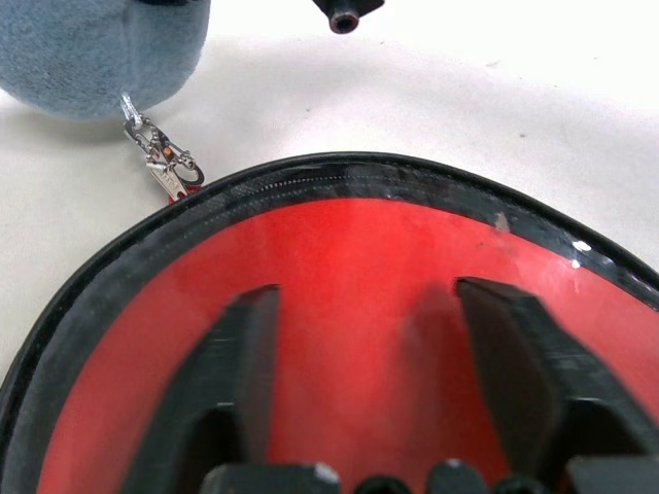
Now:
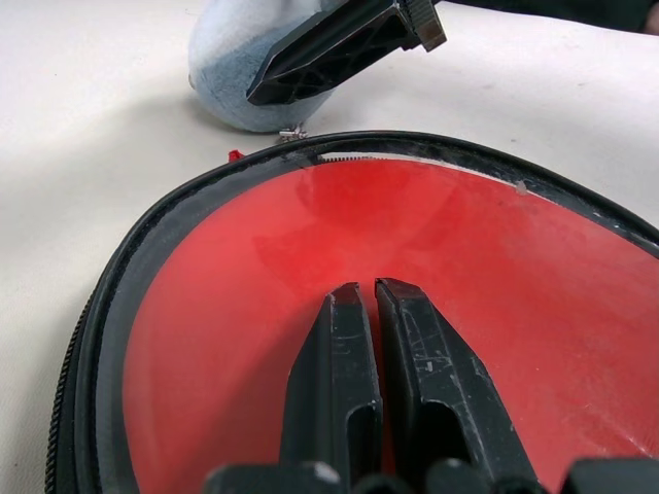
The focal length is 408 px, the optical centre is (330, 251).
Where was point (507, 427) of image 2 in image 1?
on the gripper
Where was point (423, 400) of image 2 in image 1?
on the gripper
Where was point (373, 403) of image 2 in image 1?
on the gripper
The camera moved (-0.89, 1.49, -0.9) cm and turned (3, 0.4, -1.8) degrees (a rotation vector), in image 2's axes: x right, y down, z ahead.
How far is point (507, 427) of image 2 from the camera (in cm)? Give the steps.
Same point in image 1: it moves with the camera, so can't triangulate
Estimated depth ≈ 5.8 cm
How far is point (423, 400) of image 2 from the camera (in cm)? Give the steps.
Same point in image 1: it moves with the camera, so can't triangulate
Estimated depth ≈ 6.1 cm
